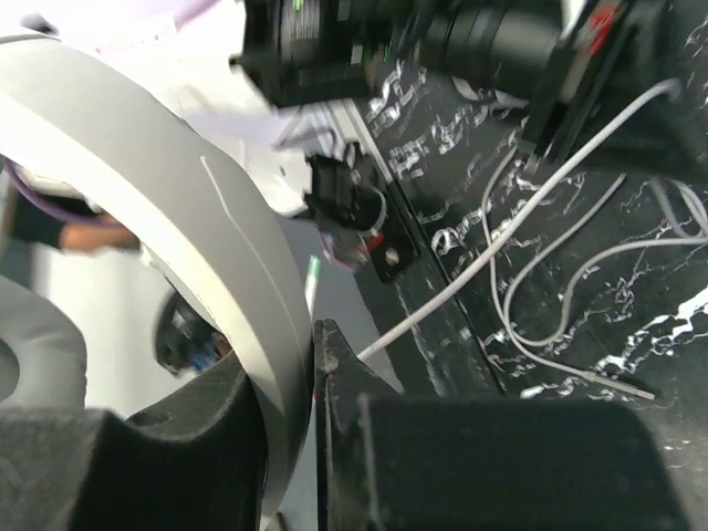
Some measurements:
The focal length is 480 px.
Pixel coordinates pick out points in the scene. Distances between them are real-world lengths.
### How far is it from the spot at pixel [549, 324] over to the spot at pixel [534, 302]?
2.6 cm

### Would you say the spot at pixel [304, 253] lies more than 50 cm from where the camera is? Answer yes or no.
Yes

### Looking at this photo, what's the depth of the spot at pixel [643, 51]?
23.2 cm

### Measure the straight-line distance from the spot at pixel [287, 226] to the spot at pixel [486, 260].
39.5 cm

### What's the extra depth of the spot at pixel [287, 226] beyond the spot at pixel [549, 324]?
35.1 cm

### What's the straight distance from the spot at pixel [245, 315] over to the spot at pixel [304, 253]?
69.4 cm

### Given the spot at pixel [245, 315] and the spot at pixel [534, 302], return the one farther from the camera.
The spot at pixel [534, 302]

